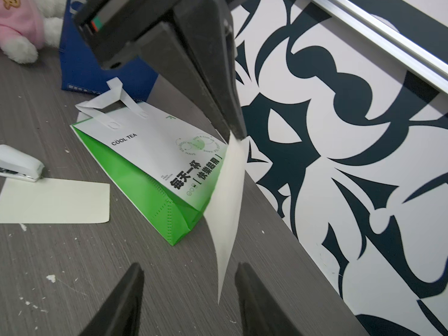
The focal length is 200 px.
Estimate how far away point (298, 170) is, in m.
0.540
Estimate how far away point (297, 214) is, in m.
0.555
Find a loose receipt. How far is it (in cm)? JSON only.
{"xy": [52, 204], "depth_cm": 29.5}
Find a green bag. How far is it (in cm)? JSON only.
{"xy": [155, 150], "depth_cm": 36.3}
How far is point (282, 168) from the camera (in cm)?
56.6
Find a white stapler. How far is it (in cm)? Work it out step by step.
Location: (16, 163)
Endpoints: (12, 178), (18, 150)
Size in pixels = sqrt((18 - 12)^2 + (178 - 150)^2) = 29 px
Actual size ≈ 4.0 cm
Depth = focal length * actual size / size in pixels = 200 * 4.0 / 29 = 27.6 cm
